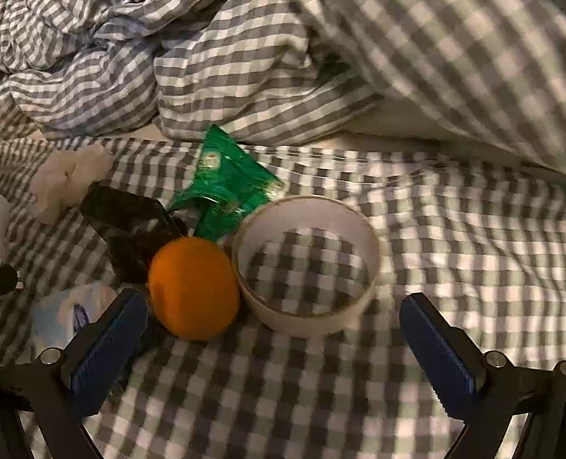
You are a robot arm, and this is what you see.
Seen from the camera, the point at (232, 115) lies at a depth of 22.8 centimeters.
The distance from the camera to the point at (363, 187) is 21.9 centimeters.
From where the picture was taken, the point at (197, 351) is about 15.8 centimeters away.
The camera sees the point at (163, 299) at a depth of 14.2 centimeters.
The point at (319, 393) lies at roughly 14.1 centimeters from the camera.
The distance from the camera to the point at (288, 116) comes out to 22.8 centimeters.
